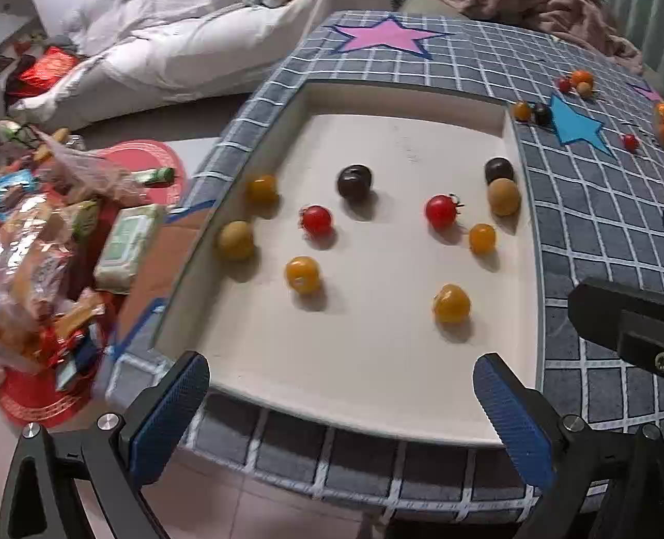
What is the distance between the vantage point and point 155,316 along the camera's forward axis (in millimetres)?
202

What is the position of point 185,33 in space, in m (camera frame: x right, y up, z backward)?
(-0.609, 0.960, -0.940)

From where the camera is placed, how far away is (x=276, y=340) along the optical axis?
18.7 cm

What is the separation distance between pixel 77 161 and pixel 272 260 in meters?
0.51

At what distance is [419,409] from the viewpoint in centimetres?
15.7

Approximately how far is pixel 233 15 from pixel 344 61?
95.5 cm

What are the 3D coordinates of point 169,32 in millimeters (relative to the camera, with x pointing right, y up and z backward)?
(-739, 1054, -997)

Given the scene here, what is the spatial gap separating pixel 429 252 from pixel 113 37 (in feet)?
7.82

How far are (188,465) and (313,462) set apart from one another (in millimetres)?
700

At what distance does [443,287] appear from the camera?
191 mm

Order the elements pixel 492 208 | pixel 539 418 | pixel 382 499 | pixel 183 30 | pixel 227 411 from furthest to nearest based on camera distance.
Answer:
pixel 183 30
pixel 492 208
pixel 227 411
pixel 382 499
pixel 539 418

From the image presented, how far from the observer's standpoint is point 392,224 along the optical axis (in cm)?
21.9

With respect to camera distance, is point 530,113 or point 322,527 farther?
point 322,527

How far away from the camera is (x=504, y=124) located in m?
0.25

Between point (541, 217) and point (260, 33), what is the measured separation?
3.561 feet

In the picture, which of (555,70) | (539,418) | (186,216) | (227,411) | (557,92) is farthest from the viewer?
(555,70)

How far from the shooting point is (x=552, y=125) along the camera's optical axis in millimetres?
271

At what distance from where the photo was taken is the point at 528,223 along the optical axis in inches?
7.11

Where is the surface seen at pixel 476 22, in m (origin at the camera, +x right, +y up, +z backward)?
(0.294, 0.509, -0.460)

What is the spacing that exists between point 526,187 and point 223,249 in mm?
214

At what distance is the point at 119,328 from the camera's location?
20.0 cm

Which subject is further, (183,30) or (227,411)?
(183,30)

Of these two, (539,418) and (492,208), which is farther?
(492,208)
